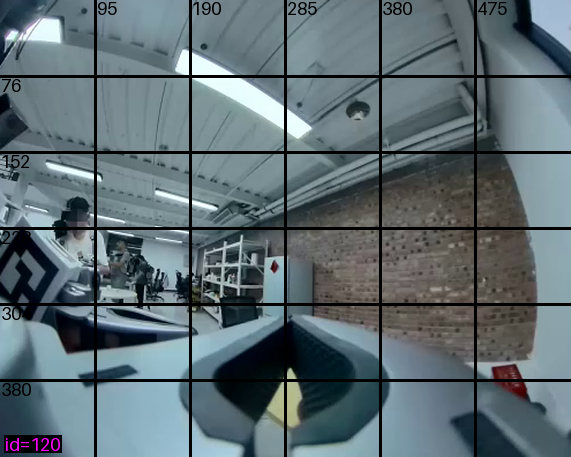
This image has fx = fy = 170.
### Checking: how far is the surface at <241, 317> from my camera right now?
The z-distance from the camera to the surface at <241, 317> is 1.89 metres.

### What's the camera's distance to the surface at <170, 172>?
The camera is separated from the surface at <170, 172> by 2.52 metres.

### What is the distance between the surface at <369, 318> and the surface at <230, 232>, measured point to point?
A string stretched from the surface at <369, 318> to the surface at <230, 232> would measure 4.11 metres.

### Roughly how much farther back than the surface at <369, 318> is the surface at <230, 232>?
The surface at <230, 232> is more remote from the camera than the surface at <369, 318> by 3.10 metres.

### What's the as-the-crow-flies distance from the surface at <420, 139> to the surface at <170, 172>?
The distance separating the surface at <420, 139> and the surface at <170, 172> is roughly 3.42 metres.

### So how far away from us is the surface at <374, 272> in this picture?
The surface at <374, 272> lies at roughly 1.87 metres from the camera.

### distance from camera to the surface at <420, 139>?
The surface at <420, 139> appears at a camera distance of 1.31 metres.

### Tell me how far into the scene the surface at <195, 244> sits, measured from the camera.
Seen from the camera, the surface at <195, 244> lies at a depth of 5.45 metres.

